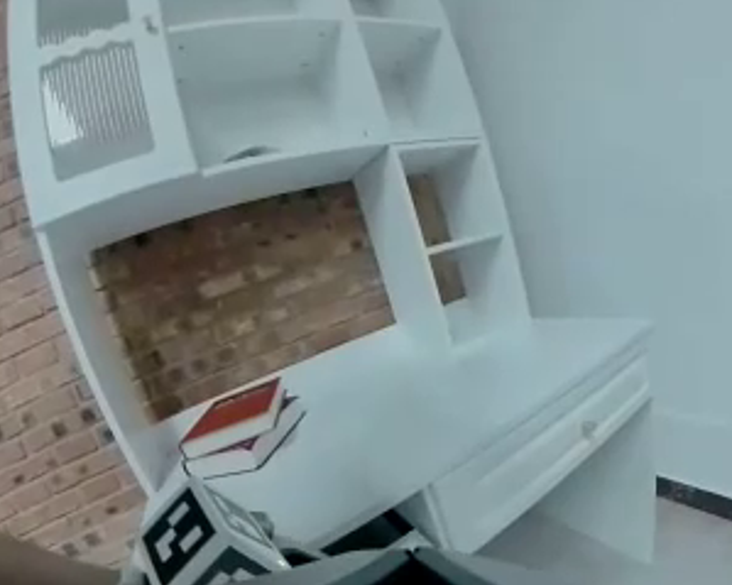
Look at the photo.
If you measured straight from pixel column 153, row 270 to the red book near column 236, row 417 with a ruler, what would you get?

Straight line: 0.476 meters.

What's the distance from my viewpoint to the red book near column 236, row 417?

Roughly 0.624 meters from the viewpoint.

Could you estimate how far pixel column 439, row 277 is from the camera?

I'd say 1.179 meters.

